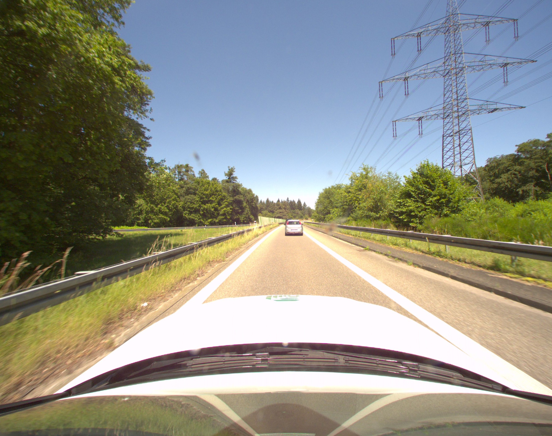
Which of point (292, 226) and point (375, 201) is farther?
point (375, 201)

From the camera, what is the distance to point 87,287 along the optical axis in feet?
10.4

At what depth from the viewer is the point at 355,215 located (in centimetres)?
3179

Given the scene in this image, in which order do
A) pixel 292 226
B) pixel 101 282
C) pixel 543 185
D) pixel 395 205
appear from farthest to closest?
pixel 543 185 > pixel 395 205 > pixel 292 226 > pixel 101 282

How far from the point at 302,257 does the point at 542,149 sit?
244 ft

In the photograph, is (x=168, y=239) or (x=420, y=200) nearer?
(x=420, y=200)

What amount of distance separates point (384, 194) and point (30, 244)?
1132 inches

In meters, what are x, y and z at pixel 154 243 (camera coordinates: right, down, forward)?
(-11.38, 2.36, 18.77)

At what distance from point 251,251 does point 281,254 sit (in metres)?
1.63

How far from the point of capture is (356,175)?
1473 inches

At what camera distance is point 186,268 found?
5.47m

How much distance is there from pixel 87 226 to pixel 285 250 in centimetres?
948

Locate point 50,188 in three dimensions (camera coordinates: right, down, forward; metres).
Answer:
(-9.08, -1.09, 8.18)

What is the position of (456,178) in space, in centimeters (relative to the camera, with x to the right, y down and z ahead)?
(1589, -337, 1859)

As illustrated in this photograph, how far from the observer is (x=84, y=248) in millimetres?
12410

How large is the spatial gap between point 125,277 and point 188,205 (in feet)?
195

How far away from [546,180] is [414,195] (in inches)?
2383

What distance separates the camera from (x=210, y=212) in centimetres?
6170

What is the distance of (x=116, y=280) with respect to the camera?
3.63 metres

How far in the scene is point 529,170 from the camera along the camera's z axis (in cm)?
5376

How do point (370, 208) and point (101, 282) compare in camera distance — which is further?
point (370, 208)

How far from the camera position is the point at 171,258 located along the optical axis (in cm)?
553

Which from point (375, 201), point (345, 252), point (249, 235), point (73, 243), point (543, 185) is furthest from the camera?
point (543, 185)
